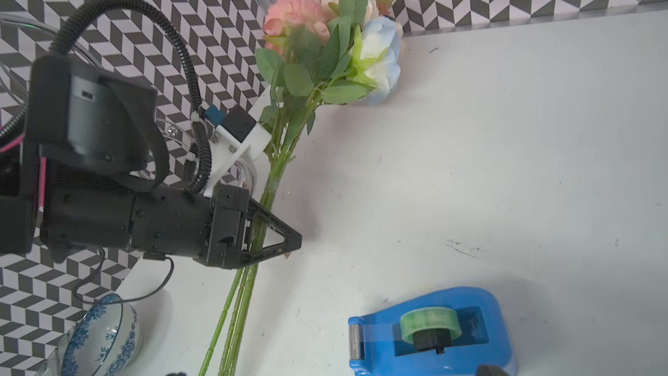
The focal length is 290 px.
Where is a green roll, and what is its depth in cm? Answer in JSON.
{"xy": [436, 317], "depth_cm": 20.1}
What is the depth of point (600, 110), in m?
0.260
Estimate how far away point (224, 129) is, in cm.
27.2
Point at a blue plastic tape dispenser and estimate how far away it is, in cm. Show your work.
Location: (422, 344)
Endpoints: (351, 367), (505, 325)
Apparent size = sqrt((505 - 351)**2 + (367 - 325)**2) = 160 px
True size ~ 11.0 cm
Distance = focal length * true size / apparent size = 290 * 11.0 / 160 = 19.9 cm
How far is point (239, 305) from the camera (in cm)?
28.4
